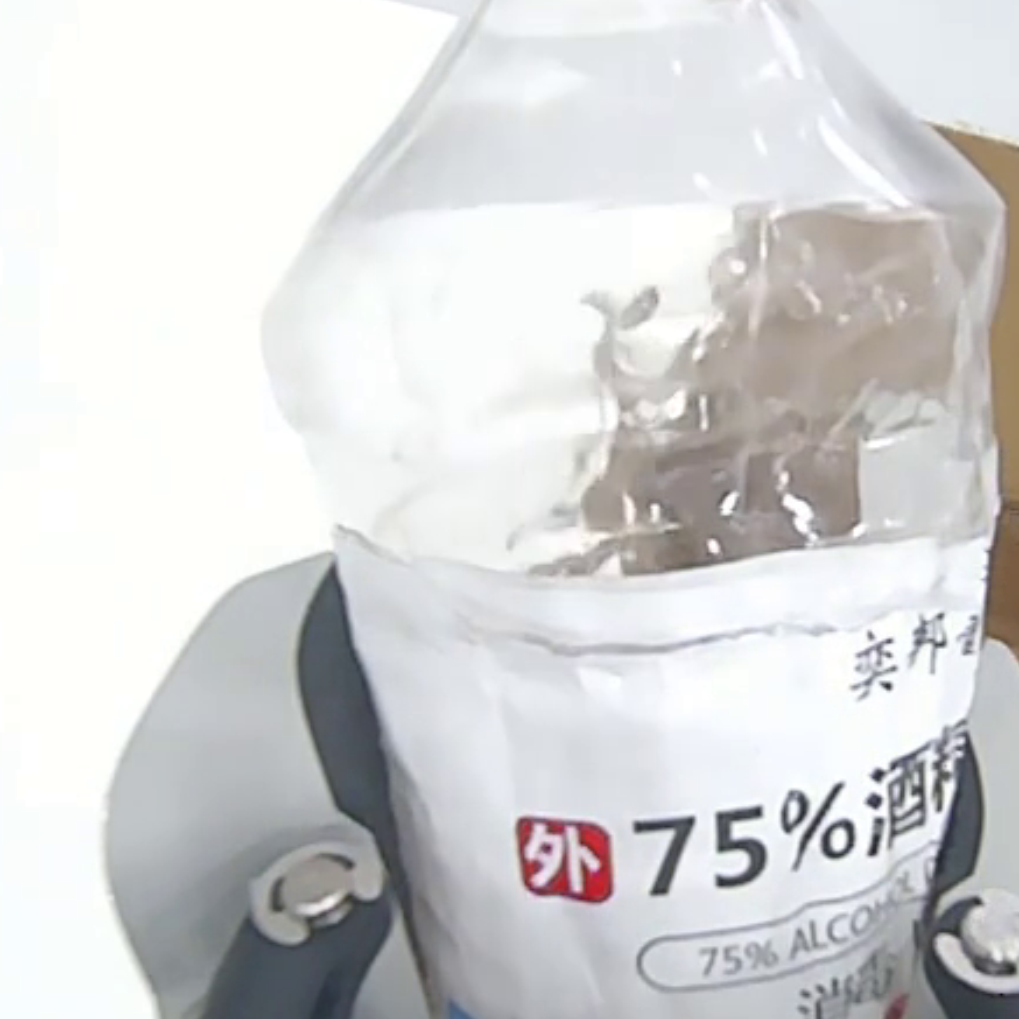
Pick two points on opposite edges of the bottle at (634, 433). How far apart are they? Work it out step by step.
True span ≈ 5.7 cm
Edge pixels: (295, 427), (994, 441)
Apparent span = √((994 - 295)² + (441 - 427)²) = 699 px
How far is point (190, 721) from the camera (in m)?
0.11
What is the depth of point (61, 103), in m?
0.49
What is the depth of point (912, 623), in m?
0.09
